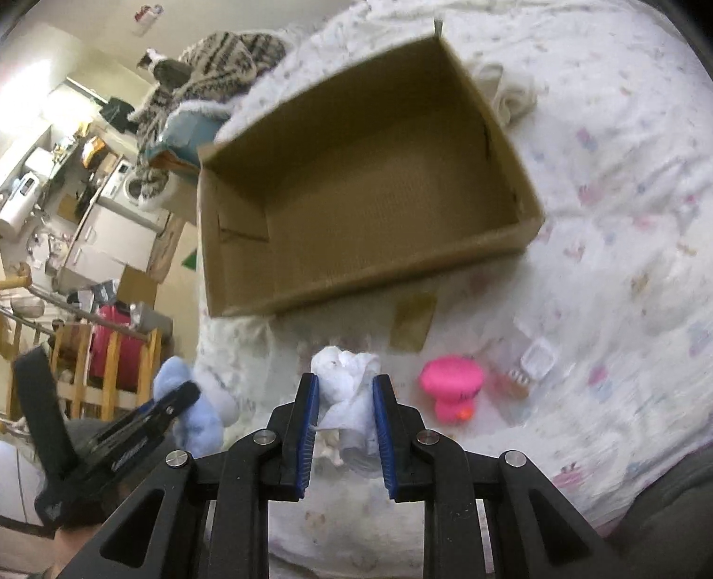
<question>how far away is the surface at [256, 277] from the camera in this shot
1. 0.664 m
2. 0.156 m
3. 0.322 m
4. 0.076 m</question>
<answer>3.</answer>
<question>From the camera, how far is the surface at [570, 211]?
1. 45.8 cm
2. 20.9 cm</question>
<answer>2.</answer>
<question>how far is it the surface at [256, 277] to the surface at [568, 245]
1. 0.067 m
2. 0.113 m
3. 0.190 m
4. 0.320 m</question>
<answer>4.</answer>
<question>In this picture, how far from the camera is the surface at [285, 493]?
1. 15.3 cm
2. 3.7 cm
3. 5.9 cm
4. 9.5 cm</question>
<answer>3.</answer>
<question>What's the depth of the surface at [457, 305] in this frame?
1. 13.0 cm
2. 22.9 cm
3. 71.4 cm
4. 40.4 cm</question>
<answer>2.</answer>
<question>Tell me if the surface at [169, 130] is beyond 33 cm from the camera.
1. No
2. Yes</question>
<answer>2.</answer>
